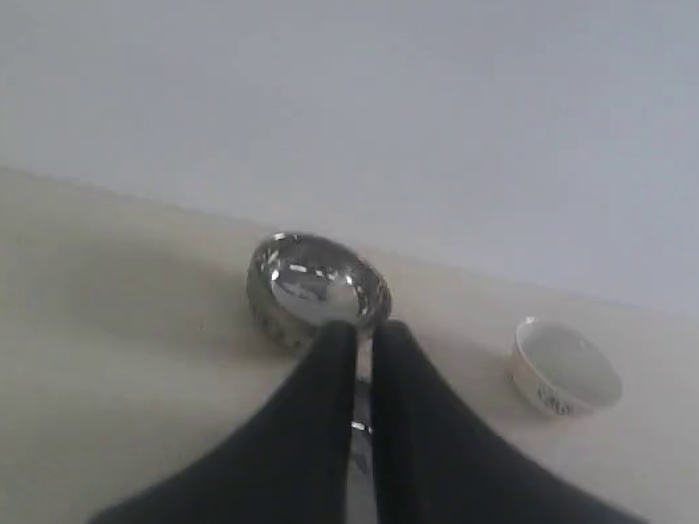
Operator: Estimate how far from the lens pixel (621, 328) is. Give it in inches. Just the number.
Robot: 36.1
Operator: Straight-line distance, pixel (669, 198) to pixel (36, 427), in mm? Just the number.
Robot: 719
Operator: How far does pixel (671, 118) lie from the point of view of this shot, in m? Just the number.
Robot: 0.722
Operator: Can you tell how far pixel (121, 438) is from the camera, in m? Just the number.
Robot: 0.486
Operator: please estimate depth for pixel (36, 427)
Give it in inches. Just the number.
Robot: 18.4
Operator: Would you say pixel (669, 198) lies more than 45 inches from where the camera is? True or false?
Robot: False
